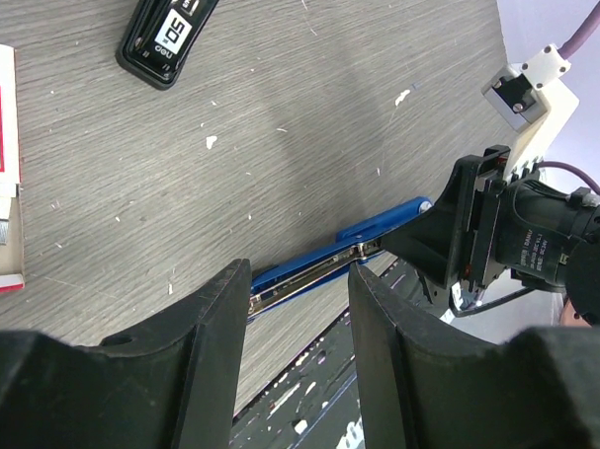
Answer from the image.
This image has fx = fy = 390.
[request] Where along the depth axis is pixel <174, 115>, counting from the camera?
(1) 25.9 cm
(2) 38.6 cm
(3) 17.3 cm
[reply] 1
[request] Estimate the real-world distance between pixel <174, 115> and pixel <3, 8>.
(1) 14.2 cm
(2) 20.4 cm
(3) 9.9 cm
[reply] 3
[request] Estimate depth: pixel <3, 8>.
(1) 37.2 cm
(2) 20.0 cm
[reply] 2
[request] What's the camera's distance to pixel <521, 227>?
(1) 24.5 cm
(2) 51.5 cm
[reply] 1
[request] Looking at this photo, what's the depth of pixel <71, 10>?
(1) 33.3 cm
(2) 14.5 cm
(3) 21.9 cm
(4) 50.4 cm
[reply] 3
